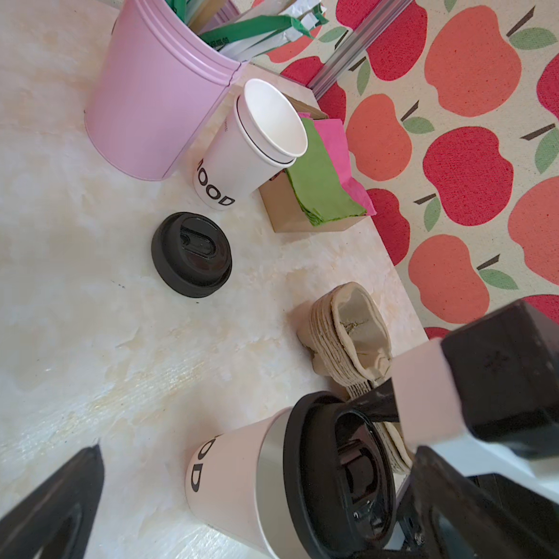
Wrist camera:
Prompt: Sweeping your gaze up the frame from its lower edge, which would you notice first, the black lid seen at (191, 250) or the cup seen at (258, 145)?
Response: the black lid

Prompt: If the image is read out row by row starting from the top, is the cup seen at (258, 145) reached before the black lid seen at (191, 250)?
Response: yes

